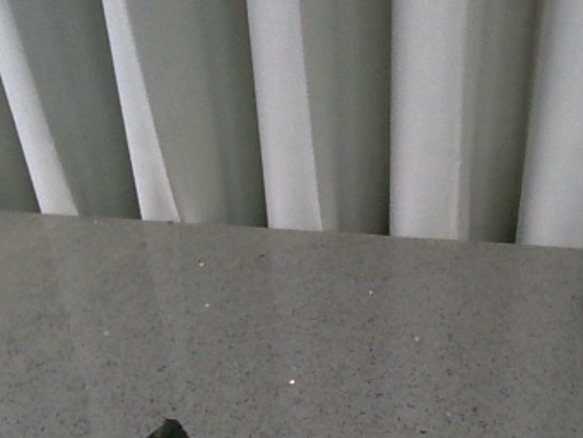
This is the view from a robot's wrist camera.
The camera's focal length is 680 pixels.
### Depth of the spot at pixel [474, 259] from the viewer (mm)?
646 millimetres

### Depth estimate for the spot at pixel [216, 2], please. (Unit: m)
0.663 metres

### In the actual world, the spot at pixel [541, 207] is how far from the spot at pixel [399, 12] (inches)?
9.1 inches

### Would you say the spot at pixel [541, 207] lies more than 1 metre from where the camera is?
no

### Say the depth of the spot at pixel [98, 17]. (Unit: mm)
686 millimetres

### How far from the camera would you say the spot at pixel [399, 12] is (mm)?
609 millimetres

